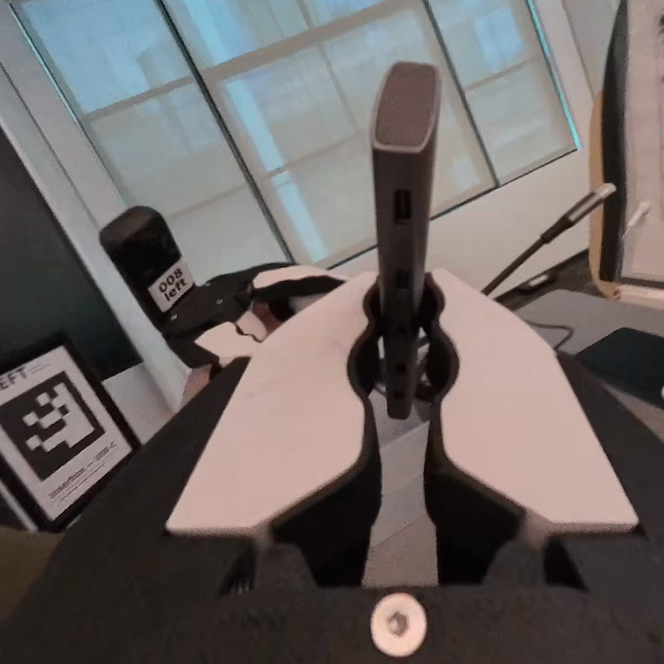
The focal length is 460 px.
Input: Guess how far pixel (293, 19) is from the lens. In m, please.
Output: 2.843m.
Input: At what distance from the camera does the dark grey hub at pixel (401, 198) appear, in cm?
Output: 7.8cm.
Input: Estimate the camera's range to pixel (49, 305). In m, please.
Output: 1.526m.
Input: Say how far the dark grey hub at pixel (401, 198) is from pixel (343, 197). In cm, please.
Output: 314.1cm.
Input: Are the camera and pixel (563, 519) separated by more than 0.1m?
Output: Nope.
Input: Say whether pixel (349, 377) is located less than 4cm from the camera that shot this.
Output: Nope.
